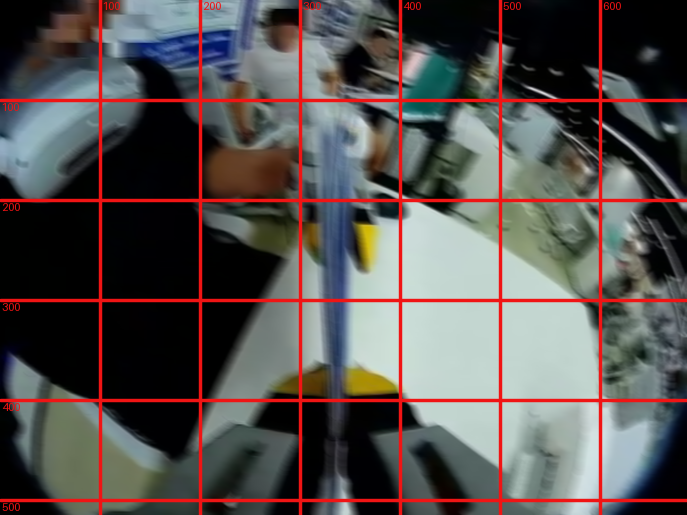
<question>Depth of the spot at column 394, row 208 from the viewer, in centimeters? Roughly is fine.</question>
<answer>That's 52cm.</answer>
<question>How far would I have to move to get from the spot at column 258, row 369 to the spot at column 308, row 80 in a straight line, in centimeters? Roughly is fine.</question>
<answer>roughly 130cm</answer>
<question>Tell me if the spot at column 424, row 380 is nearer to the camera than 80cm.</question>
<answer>Yes</answer>
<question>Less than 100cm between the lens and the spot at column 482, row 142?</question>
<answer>No</answer>
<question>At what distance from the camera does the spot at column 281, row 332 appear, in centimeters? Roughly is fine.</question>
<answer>The spot at column 281, row 332 sits about 32cm away.</answer>
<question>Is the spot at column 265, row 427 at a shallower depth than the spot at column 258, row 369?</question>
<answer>Yes</answer>
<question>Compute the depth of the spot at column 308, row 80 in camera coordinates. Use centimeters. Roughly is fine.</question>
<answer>99cm.</answer>
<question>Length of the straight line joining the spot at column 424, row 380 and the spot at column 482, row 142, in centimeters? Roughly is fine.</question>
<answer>Roughly 187cm.</answer>
